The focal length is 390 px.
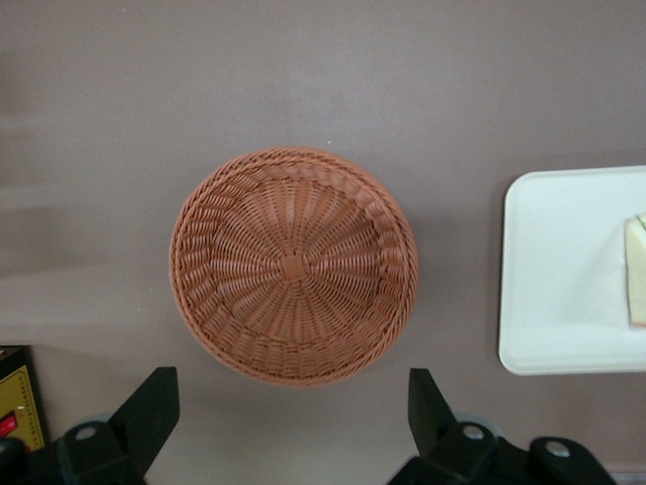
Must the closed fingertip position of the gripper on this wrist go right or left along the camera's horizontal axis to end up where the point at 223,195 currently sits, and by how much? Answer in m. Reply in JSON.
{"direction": "left", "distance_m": 0.108}

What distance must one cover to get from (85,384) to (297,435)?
1.050 feet

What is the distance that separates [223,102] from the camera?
1.545 feet

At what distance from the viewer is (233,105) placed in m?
0.47

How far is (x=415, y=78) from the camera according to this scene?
45.4 centimetres

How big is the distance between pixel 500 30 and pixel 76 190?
552 mm

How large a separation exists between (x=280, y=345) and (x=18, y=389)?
371 millimetres

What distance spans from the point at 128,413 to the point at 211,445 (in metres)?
0.54

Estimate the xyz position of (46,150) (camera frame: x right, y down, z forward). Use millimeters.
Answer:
(-355, -124, 495)

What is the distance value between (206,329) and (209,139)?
0.771ft

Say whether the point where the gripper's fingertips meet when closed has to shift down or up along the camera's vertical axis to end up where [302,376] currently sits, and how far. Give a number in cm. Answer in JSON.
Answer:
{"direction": "down", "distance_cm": 10.9}

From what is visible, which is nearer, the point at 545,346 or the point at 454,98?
the point at 454,98

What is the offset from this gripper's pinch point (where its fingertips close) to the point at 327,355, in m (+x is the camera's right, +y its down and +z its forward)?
(0.014, 0.086, 0.343)

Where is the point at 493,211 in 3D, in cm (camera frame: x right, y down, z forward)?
(20.7, -4.5, 48.3)

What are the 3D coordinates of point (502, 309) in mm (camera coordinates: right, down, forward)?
(229, 80, 508)

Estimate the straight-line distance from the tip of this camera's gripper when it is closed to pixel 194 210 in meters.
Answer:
0.33

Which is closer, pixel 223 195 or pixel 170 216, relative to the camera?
pixel 223 195

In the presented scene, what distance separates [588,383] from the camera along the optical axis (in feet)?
1.73

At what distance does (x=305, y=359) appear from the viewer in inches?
19.97

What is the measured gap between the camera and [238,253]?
49.9 cm

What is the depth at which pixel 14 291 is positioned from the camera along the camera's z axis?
1.780 feet

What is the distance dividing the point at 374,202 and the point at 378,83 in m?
0.14

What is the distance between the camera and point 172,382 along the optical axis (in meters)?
0.14

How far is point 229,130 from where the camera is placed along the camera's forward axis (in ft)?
1.57

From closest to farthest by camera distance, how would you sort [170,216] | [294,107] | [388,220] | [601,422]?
[388,220]
[294,107]
[170,216]
[601,422]

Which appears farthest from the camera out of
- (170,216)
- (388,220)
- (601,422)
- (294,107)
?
(601,422)
